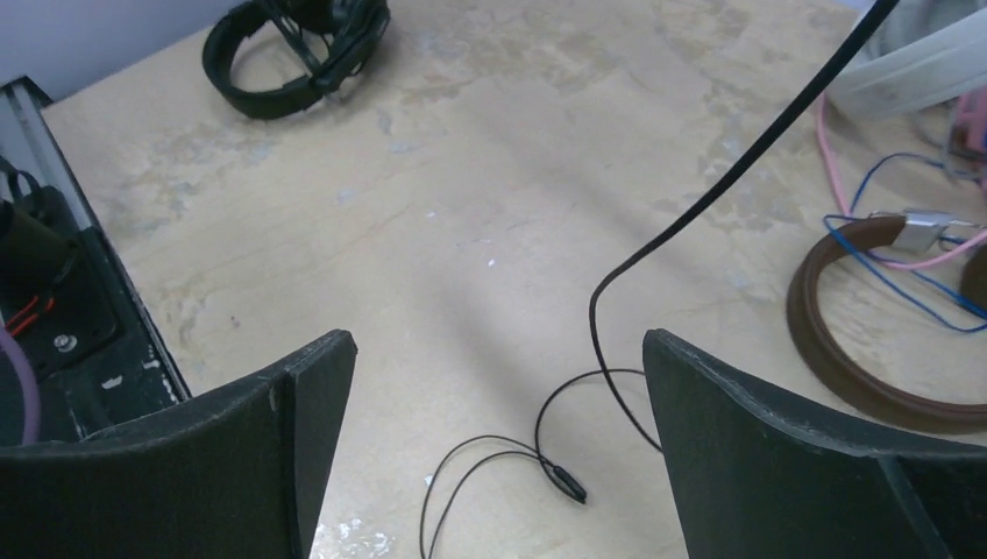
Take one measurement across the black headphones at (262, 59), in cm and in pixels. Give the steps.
Physical size ≈ 16.7 cm
Edge pixels: (203, 59), (367, 59)
Size in the image = 367 - 203 = 164 px
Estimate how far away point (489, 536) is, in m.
0.304
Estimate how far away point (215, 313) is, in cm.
39.6
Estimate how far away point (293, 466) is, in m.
0.106
